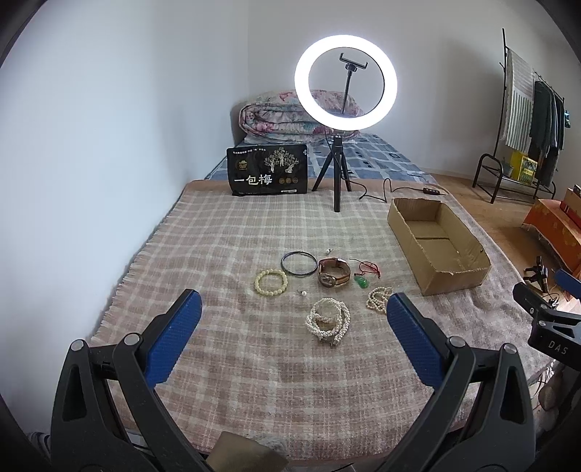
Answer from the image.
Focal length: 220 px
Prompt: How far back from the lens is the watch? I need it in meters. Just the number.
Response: 0.376

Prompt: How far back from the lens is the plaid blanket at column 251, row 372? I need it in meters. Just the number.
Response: 0.251

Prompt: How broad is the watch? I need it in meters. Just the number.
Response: 0.060

